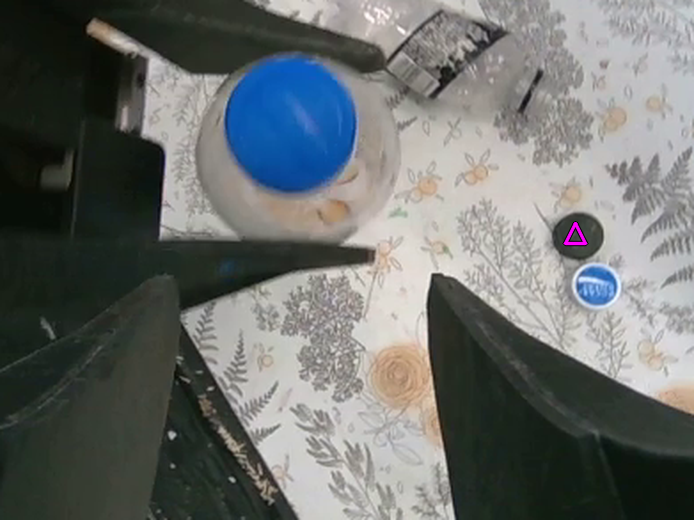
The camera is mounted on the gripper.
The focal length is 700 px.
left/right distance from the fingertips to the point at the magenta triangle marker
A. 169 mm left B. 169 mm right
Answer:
B
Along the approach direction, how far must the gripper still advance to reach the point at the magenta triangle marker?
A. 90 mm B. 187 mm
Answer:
B
